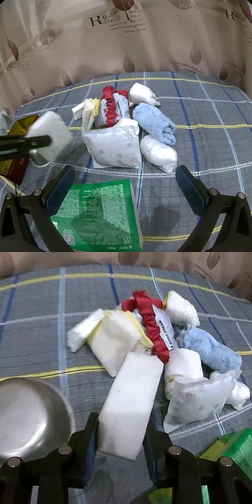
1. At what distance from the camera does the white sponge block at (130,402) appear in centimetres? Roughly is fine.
9 centimeters.
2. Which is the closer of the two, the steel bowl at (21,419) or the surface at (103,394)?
The steel bowl at (21,419).
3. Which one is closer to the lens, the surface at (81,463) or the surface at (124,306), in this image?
The surface at (81,463).
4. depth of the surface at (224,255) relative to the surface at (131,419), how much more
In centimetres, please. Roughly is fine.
27 centimeters.
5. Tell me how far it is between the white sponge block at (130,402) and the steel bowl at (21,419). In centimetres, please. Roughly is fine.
12 centimeters.
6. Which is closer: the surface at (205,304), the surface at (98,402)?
The surface at (98,402).
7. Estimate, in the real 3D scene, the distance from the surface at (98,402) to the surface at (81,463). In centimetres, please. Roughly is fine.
14 centimeters.
